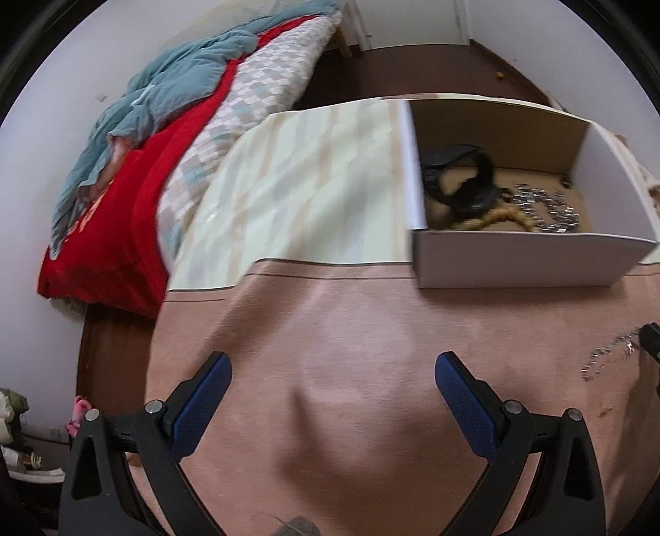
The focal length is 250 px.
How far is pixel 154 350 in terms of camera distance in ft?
0.697

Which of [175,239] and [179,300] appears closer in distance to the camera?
[179,300]

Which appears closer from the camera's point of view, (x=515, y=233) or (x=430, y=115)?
(x=515, y=233)

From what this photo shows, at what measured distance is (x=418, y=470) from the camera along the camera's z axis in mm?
116

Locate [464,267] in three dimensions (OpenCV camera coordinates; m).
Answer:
(0.072, -0.007, 0.124)

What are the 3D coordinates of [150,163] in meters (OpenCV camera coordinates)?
(-0.289, -0.186, 0.294)

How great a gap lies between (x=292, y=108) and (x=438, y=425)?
580 millimetres

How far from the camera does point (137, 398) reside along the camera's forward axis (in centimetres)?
75.1

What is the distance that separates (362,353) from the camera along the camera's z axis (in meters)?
0.158

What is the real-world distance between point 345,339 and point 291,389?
51mm

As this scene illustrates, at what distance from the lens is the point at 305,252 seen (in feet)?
0.613

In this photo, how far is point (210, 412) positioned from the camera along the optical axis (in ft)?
0.271

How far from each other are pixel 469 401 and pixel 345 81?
5.610ft

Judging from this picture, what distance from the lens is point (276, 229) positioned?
21.4cm

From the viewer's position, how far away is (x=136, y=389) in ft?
2.522

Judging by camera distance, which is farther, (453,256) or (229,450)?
(229,450)

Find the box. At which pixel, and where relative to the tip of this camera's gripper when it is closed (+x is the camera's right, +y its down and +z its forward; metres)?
[528,259], offset (0.104, -0.045, -0.027)

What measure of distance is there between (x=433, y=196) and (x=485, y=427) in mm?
135
